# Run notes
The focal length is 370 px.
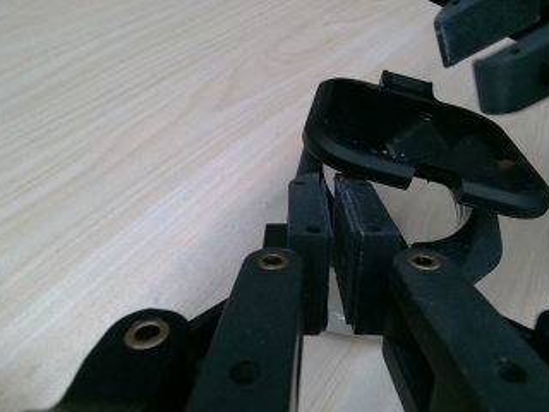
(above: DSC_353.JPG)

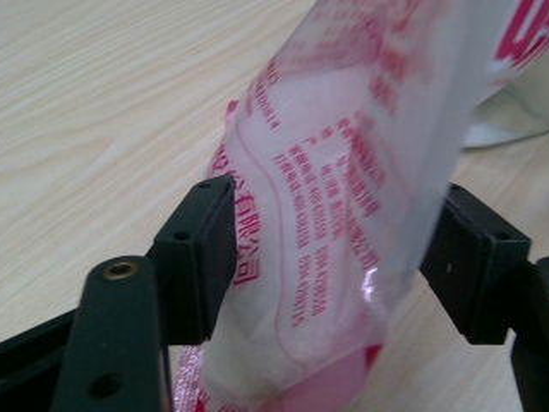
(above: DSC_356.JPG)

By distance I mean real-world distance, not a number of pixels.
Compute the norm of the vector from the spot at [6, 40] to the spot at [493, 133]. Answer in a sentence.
It's about 11 inches.
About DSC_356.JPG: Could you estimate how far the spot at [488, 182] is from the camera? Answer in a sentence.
The depth is 7 inches.
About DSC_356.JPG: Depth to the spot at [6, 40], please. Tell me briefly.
Roughly 10 inches from the viewpoint.
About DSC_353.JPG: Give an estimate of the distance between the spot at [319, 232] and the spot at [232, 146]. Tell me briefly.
Best guess: 7 inches.
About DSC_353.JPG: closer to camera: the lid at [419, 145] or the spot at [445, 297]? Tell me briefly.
Closer: the spot at [445, 297]
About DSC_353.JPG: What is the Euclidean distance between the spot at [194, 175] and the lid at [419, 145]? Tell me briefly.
6 inches or so.
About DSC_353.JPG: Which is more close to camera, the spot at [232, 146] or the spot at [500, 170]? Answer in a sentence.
The spot at [500, 170] is the nearer one.
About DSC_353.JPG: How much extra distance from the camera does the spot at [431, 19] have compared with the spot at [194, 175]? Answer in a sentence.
It's 6 inches deeper.
